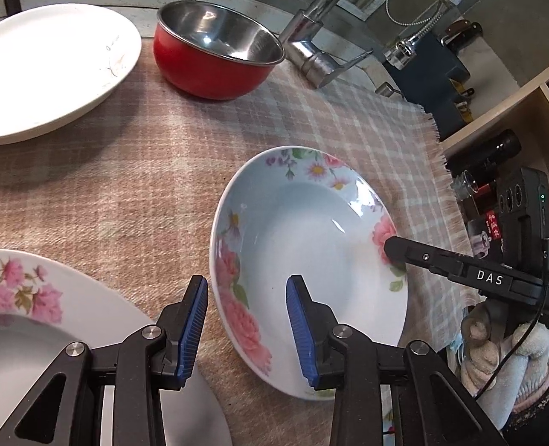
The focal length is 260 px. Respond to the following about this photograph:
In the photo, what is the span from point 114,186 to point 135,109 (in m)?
0.066

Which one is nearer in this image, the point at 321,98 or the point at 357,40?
the point at 321,98

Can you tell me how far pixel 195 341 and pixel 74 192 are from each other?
4.41 inches

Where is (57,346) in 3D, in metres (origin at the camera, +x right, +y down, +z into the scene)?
(-0.099, 0.060, 0.080)

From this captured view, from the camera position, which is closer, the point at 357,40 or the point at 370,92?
the point at 370,92

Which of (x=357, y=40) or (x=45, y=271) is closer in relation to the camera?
(x=45, y=271)

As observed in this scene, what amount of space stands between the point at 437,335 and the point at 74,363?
0.399 meters

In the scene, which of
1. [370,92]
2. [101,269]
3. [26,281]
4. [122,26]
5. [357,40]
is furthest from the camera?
[357,40]

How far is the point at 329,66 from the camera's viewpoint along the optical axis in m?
0.265

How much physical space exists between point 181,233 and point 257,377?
0.337ft

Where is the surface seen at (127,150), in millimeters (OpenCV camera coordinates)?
(-95, -47, 146)

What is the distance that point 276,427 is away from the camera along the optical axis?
0.140m

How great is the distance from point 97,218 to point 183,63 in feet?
0.383

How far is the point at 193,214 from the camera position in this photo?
0.158 meters

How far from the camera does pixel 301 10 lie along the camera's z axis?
0.236 m

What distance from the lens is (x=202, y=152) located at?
17.5 centimetres

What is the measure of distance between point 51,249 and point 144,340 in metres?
0.091

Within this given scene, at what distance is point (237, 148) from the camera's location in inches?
7.76

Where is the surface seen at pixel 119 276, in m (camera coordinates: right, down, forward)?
(-0.084, 0.030, 0.124)

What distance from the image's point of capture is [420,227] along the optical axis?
33.4 cm

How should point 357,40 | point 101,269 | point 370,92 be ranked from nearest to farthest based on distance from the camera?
point 101,269, point 370,92, point 357,40

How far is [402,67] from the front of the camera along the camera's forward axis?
34.5 centimetres

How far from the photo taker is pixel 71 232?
11.4 centimetres
